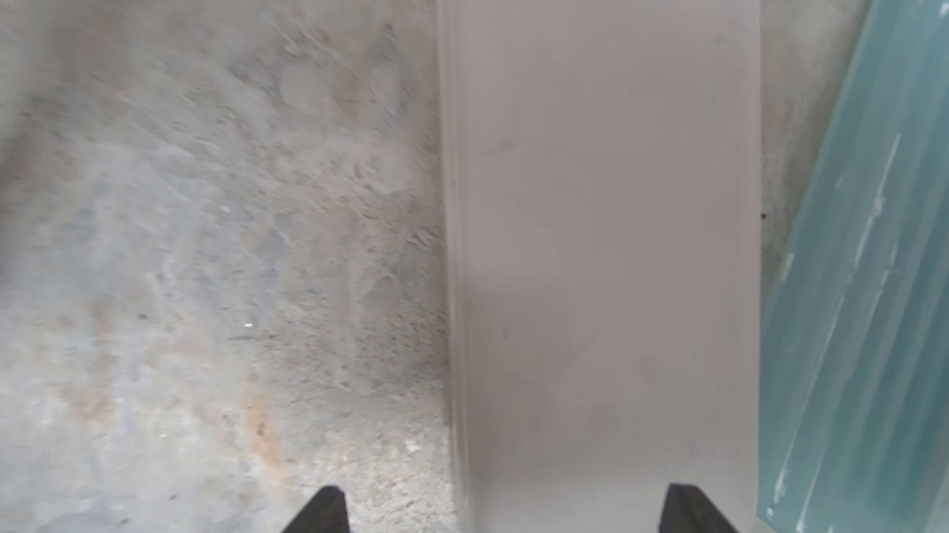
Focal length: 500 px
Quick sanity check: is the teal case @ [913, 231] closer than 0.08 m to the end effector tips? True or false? False.
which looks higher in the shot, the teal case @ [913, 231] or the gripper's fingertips The teal case @ [913, 231].
